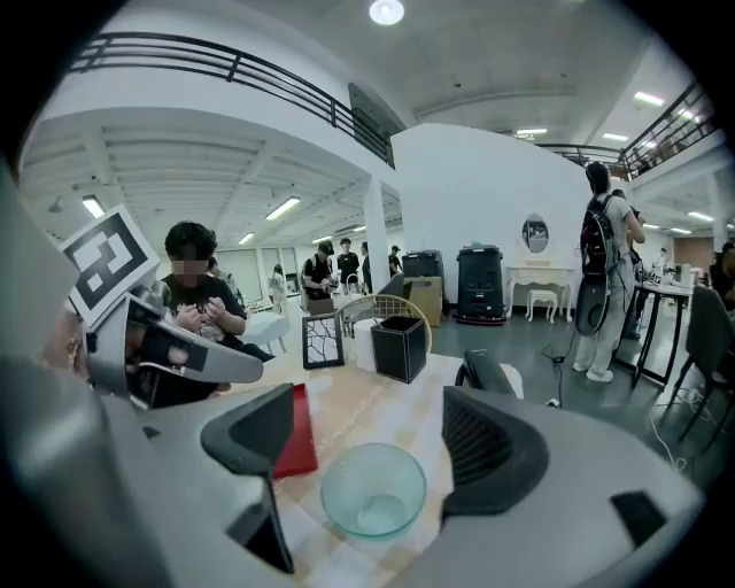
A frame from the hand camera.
Prompt: Can you tell how far the spot at pixel (461, 240) is from the camera, in m? Format: JSON
Response: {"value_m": 2.48}

Prompt: which one is more distant the spot at pixel (324, 191) or the red tray at pixel (301, 439)
Format: JSON
Response: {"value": "spot at pixel (324, 191)"}

Prompt: What is the Euclidean distance between the spot at pixel (493, 187) and the red tray at pixel (301, 439), in m? Format: JSON
Response: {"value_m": 3.36}

Prompt: whats closer to the camera the spot at pixel (306, 400) or the spot at pixel (495, 270)
Format: JSON
Response: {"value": "spot at pixel (306, 400)"}

Prompt: does the spot at pixel (454, 207) sit further than 6 meters away from the lens
Format: JSON
Response: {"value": false}

Prompt: Is the spot at pixel (493, 187) nearer than 1.3 meters to the camera or not? Format: JSON
Response: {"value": false}

